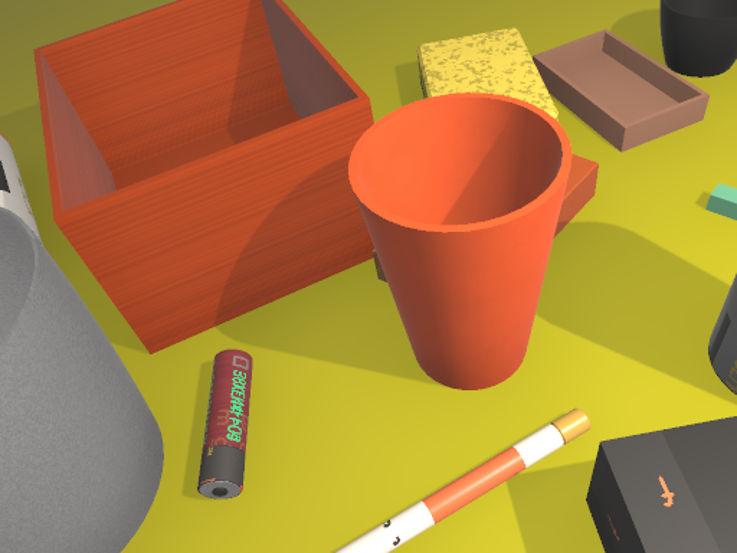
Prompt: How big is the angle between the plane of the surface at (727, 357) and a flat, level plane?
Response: 90 degrees

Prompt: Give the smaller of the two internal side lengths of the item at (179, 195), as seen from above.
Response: 134 millimeters

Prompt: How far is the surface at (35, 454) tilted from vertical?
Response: 3 degrees

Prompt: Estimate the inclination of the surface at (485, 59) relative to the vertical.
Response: 90 degrees

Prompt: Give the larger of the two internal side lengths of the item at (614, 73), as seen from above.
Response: 93 millimeters

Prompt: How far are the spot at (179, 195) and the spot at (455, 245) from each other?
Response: 133 millimeters

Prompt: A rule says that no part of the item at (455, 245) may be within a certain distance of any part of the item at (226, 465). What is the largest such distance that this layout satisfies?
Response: 75 millimeters

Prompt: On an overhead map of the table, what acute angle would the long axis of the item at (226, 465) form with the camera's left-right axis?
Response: 87 degrees

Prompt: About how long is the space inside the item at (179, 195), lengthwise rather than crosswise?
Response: 167 millimeters

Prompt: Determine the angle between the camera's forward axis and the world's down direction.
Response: 43 degrees

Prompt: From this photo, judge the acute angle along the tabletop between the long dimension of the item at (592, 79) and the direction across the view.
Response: 68 degrees

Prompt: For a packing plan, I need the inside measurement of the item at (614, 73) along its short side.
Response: 51 millimeters

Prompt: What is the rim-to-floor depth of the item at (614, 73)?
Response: 14 millimeters

